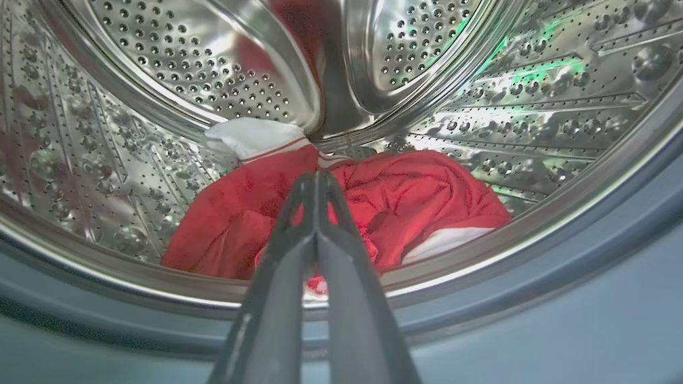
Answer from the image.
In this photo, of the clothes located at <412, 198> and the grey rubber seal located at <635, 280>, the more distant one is the clothes.
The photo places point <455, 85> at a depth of 438 mm.
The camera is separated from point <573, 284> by 180 mm.
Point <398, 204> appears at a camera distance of 294 mm.
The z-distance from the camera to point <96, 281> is 156 mm.
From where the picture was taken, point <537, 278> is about 195 mm away.
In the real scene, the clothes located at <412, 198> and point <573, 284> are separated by 134 mm, point to point.
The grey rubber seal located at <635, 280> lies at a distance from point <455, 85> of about 332 mm.
